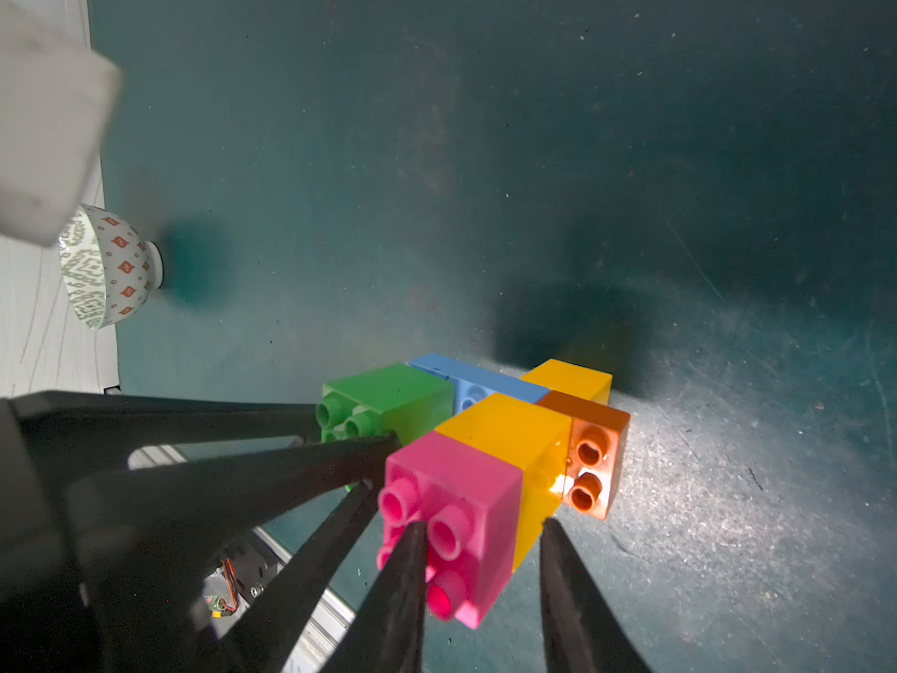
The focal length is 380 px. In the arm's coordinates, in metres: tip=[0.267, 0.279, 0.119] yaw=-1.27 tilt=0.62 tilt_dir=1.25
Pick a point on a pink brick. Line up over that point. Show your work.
Pink brick: at (451, 470)
Going straight down, the gripper lands at: (475, 545)
Gap right in the picture ≈ -0.006 m
Gap up in the picture ≈ 0.017 m
Picture right, in the arm's axes = (cos(yaw), sin(yaw)) = (cos(-1.27), sin(-1.27)) = (0.296, -0.955)
Picture up, in the arm's axes = (-sin(yaw), cos(yaw)) = (0.955, 0.296)
Move = gap right · picture right + gap up · picture up = -0.006 · (0.296, -0.955) + 0.017 · (0.955, 0.296) = (0.014, 0.011) m
Goal = tip + move = (0.267, 0.279) + (0.014, 0.011) = (0.281, 0.290) m
Distance to move = √(0.014² + 0.011²) = 0.018 m
Lined up before the move (within 0.02 m)? 0.018 < 0.02, so yes
